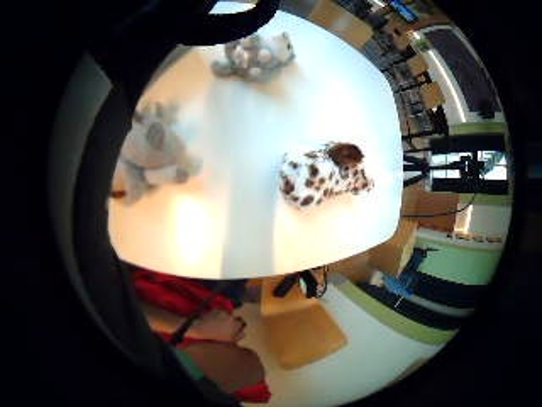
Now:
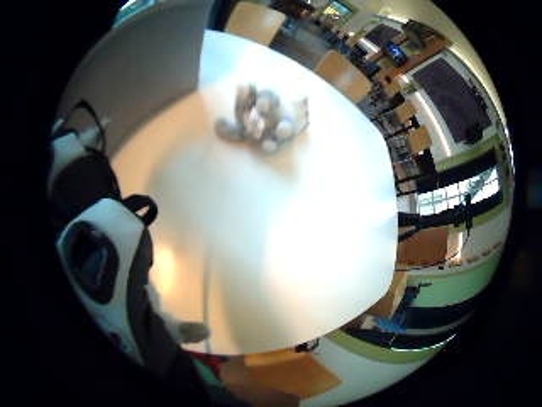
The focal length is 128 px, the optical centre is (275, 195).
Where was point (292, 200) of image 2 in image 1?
[282, 116]
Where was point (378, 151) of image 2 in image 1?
[381, 90]
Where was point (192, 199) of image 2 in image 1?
[196, 121]
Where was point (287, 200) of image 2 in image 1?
[277, 116]
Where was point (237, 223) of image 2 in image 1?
[234, 134]
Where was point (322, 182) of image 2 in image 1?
[313, 103]
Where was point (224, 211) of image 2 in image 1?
[222, 126]
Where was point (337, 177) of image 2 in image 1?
[330, 101]
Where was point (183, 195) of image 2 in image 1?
[189, 120]
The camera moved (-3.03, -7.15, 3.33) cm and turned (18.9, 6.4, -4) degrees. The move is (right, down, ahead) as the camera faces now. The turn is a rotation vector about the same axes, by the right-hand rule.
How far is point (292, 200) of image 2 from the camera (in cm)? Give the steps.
In image 1: (282, 116)
Lens distortion: too large to triangulate
Estimated depth ≈ 19.6 cm
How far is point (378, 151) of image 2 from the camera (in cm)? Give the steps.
In image 1: (381, 90)
Lens distortion: too large to triangulate
Estimated depth ≈ 38.7 cm
